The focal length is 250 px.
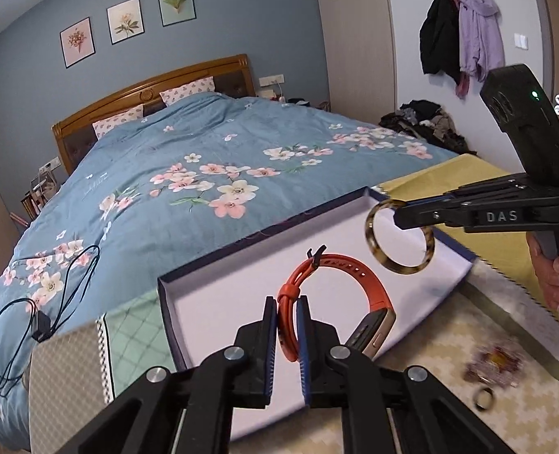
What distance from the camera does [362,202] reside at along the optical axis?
1.145 ft

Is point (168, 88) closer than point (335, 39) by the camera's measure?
Yes

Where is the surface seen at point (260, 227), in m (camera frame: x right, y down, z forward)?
(-0.035, 0.001, 0.478)

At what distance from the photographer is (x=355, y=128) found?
0.96 meters

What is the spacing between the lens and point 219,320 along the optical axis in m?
0.24

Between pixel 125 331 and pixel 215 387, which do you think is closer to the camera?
pixel 215 387

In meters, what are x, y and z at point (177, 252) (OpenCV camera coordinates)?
(-0.186, 0.045, 0.435)

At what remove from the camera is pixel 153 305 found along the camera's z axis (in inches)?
10.25

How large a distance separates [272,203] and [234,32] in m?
2.12

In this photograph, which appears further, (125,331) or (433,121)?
(433,121)

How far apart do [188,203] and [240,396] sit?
1.678ft

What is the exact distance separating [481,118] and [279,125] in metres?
1.32

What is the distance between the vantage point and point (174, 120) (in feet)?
5.02

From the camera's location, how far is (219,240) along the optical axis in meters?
0.46

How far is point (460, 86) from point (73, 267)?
209.7 cm

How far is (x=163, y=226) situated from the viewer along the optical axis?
1.563 feet

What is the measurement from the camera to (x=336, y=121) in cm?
107.3

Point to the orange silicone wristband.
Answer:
(336, 296)
